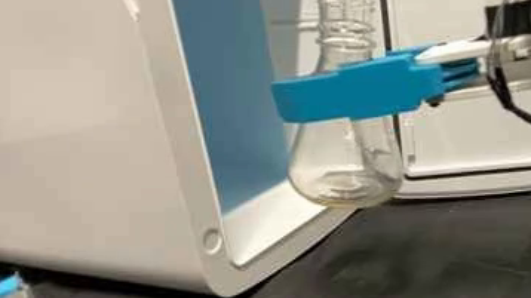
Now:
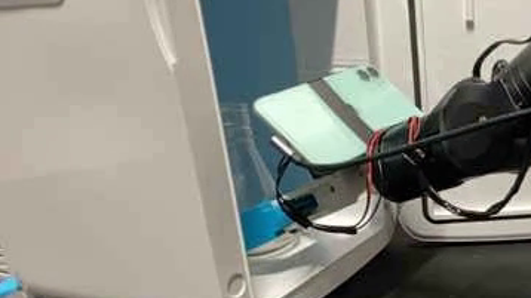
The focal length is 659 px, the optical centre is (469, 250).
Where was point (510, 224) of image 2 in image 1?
[486, 179]
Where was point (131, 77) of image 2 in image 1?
[93, 28]
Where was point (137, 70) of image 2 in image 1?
[99, 20]
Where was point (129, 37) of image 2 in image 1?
out of view
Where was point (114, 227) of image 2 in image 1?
[85, 185]
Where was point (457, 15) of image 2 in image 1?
out of view
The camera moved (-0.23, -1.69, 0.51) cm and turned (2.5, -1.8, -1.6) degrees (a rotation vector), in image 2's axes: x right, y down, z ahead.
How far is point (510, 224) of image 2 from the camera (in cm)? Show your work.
Match in image 1: (486, 179)
Lens distortion: small
Without the rotation = (486, 179) rotated by (-2.5, 1.8, 1.6) degrees = (508, 209)
Shift in y = 209 - 224 = -15 px
Pixels from centre = 209 - 250 = -41 px
Depth = (focal length · move down - pixels from centre · move ahead) / shift = (659 · (-1.69) - (-41) · 0.51) / (-15) = (-1113.71 - (-20.91)) / (-15) = -1092.8 / (-15) = 72.9 cm
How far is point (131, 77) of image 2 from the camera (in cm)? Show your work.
Match in image 1: (93, 28)
Lens distortion: too large to triangulate
Estimated depth ≈ 44.2 cm
